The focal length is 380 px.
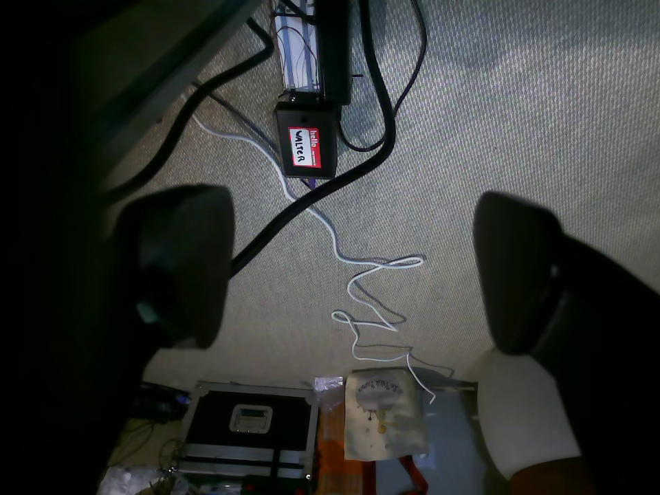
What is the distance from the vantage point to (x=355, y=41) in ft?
1.894

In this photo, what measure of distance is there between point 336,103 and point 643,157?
1.895 feet

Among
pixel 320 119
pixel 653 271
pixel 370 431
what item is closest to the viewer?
pixel 320 119

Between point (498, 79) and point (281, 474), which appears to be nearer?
point (498, 79)

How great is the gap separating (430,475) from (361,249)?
889 mm

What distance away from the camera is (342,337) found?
48.78 inches

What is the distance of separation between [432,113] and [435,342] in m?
0.789

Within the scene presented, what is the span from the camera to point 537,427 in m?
0.977

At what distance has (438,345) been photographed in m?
1.215

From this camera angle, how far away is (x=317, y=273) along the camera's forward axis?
1015 millimetres

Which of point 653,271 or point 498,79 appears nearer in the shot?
point 498,79

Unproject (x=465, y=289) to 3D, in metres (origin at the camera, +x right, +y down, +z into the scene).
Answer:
(0.363, 0.113, 0.994)

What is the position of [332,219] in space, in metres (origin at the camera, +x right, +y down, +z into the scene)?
(0.007, -0.064, 0.864)

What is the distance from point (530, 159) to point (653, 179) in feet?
0.827

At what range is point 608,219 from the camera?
0.774 meters

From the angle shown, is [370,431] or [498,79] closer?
[498,79]

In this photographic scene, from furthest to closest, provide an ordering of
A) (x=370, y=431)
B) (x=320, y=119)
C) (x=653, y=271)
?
(x=370, y=431) → (x=653, y=271) → (x=320, y=119)

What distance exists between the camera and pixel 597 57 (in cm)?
55.5

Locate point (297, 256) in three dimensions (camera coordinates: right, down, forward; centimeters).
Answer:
(-8.2, 2.2, 97.2)

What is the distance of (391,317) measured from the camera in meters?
1.130

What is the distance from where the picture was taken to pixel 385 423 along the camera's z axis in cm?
129.0

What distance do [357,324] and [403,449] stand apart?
0.474 metres

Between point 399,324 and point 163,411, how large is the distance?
113.2 centimetres
